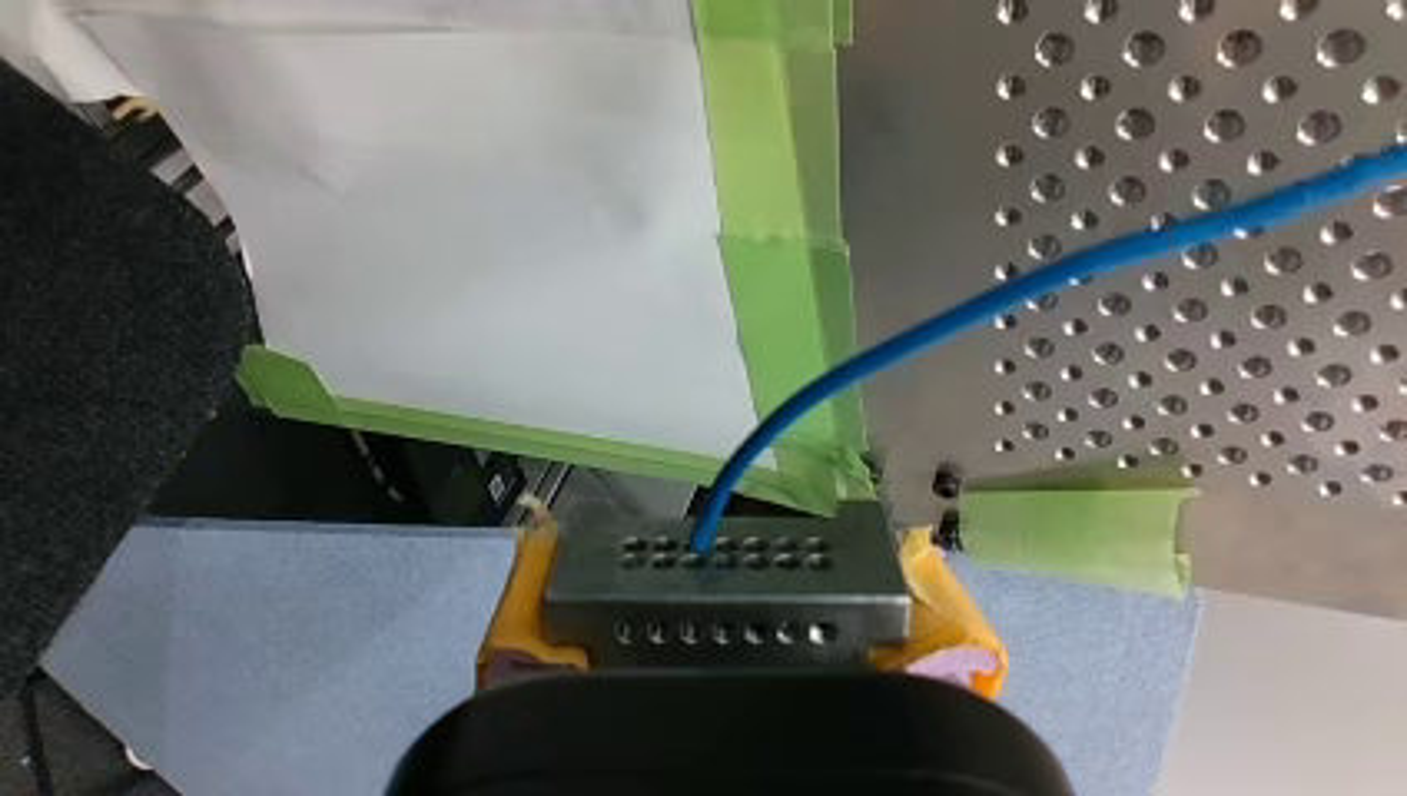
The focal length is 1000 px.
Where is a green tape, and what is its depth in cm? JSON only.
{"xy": [1096, 538], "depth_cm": 36.2}
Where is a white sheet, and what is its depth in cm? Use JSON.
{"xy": [462, 174], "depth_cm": 35.9}
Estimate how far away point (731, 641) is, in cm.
11.2
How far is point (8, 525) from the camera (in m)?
0.386
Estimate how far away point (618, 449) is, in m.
0.453
